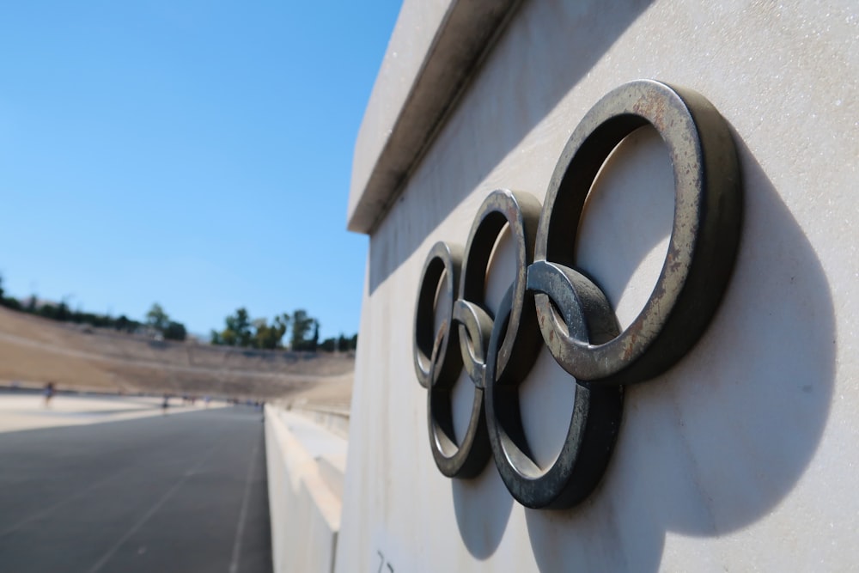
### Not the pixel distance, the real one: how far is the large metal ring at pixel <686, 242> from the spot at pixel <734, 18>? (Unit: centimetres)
around 19.3 centimetres

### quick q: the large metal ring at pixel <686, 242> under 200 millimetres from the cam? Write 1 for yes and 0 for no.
0

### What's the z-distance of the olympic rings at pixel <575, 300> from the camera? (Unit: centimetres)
around 54.2 centimetres

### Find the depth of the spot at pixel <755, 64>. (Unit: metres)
around 0.459 metres

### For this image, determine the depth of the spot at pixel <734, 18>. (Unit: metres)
around 0.477 metres

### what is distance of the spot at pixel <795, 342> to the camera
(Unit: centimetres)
around 41.3 centimetres

